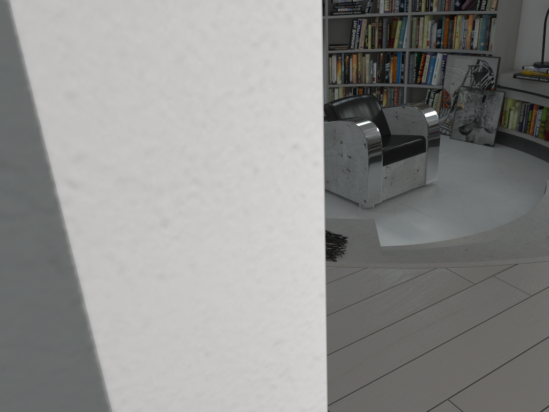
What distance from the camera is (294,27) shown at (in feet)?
0.88

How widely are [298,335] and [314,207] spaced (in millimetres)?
100

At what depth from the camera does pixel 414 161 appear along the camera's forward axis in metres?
3.75

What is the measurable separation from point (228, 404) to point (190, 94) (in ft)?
0.71

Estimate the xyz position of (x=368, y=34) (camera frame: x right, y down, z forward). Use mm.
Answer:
(1068, -1793, 5425)

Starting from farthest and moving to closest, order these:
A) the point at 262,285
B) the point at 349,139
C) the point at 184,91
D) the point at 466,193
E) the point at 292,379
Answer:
the point at 466,193
the point at 349,139
the point at 292,379
the point at 262,285
the point at 184,91

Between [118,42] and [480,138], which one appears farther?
[480,138]

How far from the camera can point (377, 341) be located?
1.25 meters

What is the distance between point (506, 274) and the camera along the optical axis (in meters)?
1.50

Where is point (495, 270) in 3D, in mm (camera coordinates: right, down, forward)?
(711, 253, 1532)

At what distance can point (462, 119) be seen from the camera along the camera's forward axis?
5.01m

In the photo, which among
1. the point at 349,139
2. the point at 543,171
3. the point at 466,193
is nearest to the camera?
the point at 349,139

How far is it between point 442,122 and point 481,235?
108 inches

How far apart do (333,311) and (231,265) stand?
3.74ft

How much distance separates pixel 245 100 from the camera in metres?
0.27

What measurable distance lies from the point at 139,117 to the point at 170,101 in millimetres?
18

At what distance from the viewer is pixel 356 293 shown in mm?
1456

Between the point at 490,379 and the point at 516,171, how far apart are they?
11.5 ft

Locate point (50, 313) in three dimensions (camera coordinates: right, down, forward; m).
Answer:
(-0.12, 0.06, 0.25)

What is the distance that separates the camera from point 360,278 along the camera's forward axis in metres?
1.53

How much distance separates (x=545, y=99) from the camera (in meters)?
4.27

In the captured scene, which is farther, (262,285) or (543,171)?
(543,171)
